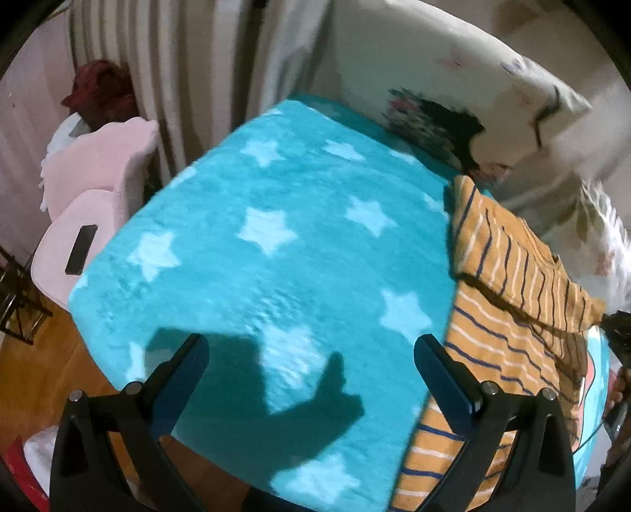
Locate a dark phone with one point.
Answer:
(81, 251)

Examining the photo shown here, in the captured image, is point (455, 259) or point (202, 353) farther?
point (455, 259)

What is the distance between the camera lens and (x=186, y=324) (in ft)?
0.54

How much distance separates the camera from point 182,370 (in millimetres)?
75

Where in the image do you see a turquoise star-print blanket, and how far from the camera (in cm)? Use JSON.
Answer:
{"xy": [275, 252], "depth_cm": 21.0}

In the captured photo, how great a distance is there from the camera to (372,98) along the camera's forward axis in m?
0.29

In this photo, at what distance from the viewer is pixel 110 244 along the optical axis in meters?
0.18

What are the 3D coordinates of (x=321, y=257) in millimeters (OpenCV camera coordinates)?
(8, -6, 216)

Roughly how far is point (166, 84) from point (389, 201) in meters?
0.65

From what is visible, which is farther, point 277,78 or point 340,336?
point 277,78

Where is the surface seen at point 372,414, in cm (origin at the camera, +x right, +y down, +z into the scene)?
(4.7, 11.8, 15.9)

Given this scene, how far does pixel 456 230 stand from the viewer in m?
0.25

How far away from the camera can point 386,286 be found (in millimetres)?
214

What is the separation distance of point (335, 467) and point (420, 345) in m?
0.13

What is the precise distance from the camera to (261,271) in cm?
19.9

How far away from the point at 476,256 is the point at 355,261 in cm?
13.8

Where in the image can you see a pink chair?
(98, 188)

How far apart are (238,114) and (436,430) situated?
0.62 metres

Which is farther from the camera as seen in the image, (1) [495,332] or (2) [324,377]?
(1) [495,332]

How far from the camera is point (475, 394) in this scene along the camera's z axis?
58 millimetres
